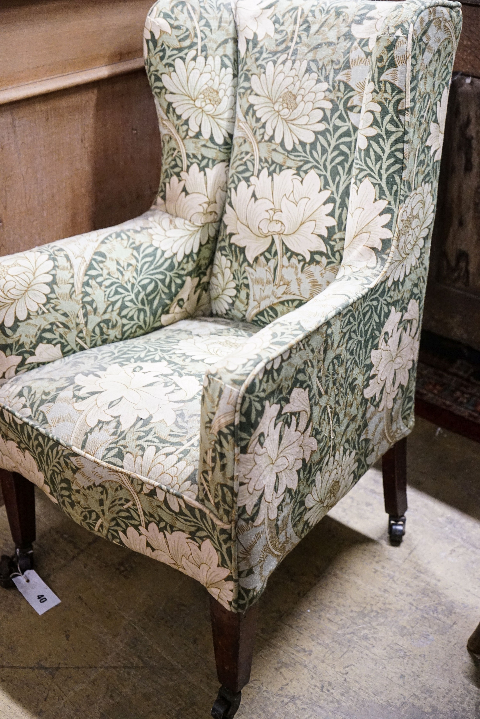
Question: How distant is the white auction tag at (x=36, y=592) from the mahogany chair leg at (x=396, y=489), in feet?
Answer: 1.9 feet.

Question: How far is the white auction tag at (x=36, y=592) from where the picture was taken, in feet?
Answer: 5.2 feet.

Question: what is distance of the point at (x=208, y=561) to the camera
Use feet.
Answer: 4.4 feet.

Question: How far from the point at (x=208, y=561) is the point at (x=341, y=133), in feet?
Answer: 2.0 feet.

